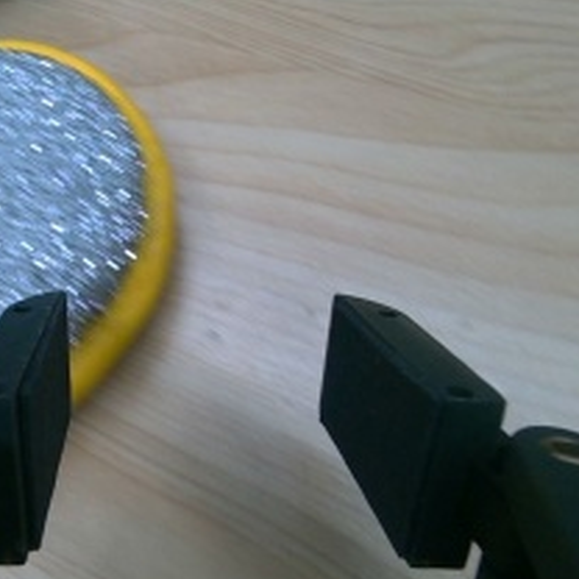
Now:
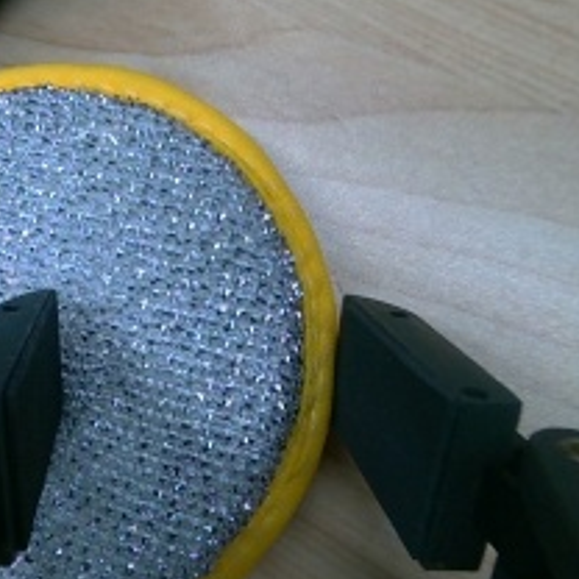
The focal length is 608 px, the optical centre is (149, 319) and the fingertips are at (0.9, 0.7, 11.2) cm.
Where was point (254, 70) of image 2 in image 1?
[113, 58]
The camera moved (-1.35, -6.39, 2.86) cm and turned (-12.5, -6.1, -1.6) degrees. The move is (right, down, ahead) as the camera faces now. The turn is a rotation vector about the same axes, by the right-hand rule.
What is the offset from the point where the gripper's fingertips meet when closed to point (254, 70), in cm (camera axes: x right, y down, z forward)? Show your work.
Match in image 1: (113, 58)
Lens distortion: small
Without the rotation = (113, 58) rotated by (12.5, 6.1, 1.6) degrees = (188, -119)
Shift in y = -119 - 70 = -189 px
Pixels from centre = -119 - 319 = -438 px
Depth = (focal length × move down - pixels from centre × move ahead) / shift = (608 × (-6.39) - (-438) × 2.86) / (-189) = (-3885.12 - (-1252.68)) / (-189) = -2632.44 / (-189) = 13.9 cm
Right of the camera = (x - centre x) × depth / focal length = (254 - 149) × 13.9 / 608 = 2.4 cm
Down from the camera = (y - centre y) × depth / focal length = (70 - 319) × 13.9 / 608 = -5.7 cm
From the fingertips = (right, down, depth) - fingertips = (2.4, -5.7, 13.9) - (0.9, 0.7, 11.2) = (1.5, -6.4, 2.7) cm
Between the fingers? no
